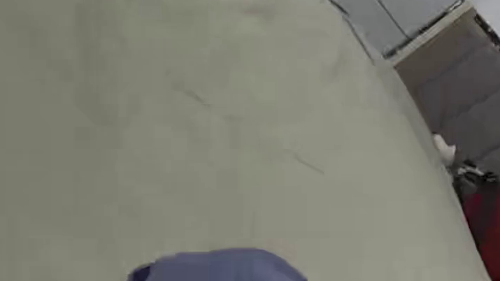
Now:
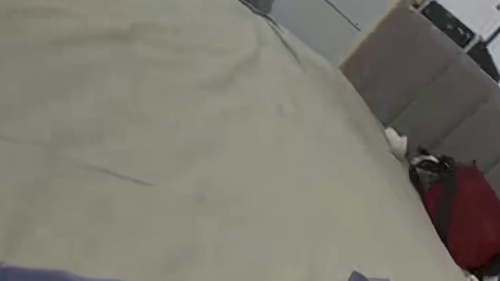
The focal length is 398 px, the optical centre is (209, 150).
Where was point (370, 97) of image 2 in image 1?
[421, 102]
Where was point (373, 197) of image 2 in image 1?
[434, 201]
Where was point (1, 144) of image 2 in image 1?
[206, 107]
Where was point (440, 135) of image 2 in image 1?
[485, 151]
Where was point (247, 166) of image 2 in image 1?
[363, 157]
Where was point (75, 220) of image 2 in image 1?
[277, 197]
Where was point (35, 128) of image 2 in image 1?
[226, 94]
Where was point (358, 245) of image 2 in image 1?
[433, 245]
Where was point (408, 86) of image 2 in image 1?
[461, 97]
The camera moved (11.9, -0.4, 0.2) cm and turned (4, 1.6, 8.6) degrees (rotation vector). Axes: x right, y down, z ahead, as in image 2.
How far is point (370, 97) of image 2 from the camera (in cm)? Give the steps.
In image 1: (421, 102)
Lens distortion: too large to triangulate
Depth by eye ≈ 121.8 cm
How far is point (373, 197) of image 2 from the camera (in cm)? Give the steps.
In image 1: (434, 201)
Lens distortion: too large to triangulate
Depth by eye ≈ 64.4 cm
